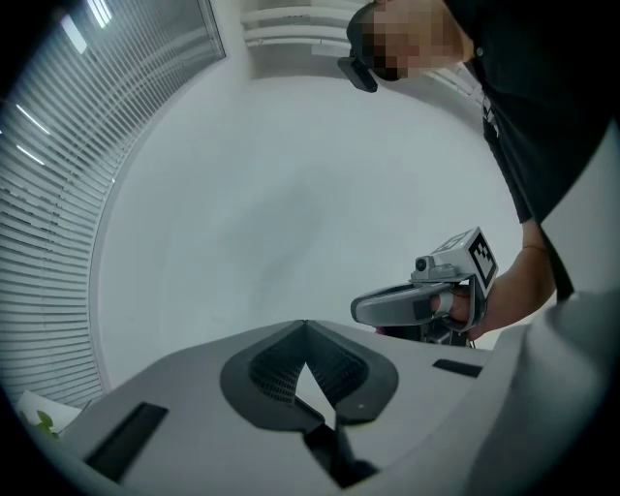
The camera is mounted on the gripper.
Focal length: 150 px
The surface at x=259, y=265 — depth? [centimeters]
49.2 cm
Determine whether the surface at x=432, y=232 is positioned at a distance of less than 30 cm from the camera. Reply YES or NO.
NO
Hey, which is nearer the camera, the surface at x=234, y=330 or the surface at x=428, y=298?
The surface at x=428, y=298
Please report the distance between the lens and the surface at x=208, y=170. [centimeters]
54.9 cm
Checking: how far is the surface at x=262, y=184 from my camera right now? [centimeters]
54.0 cm
